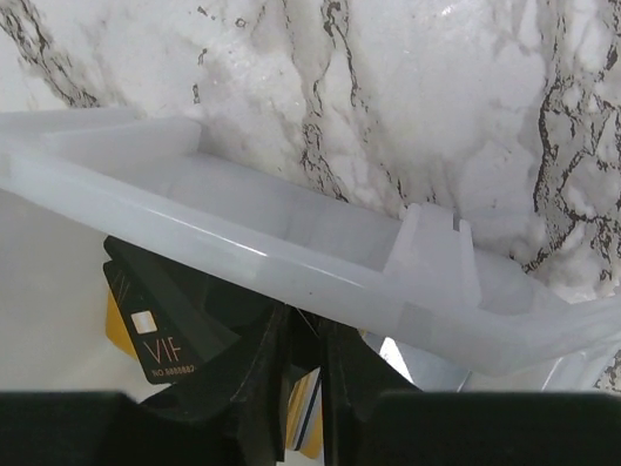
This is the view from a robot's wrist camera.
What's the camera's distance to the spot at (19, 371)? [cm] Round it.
16
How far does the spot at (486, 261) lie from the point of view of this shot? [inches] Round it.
6
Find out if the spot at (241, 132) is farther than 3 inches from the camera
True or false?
True.
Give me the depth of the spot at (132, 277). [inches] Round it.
6
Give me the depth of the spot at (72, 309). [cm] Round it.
17
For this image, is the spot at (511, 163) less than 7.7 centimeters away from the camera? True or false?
False.
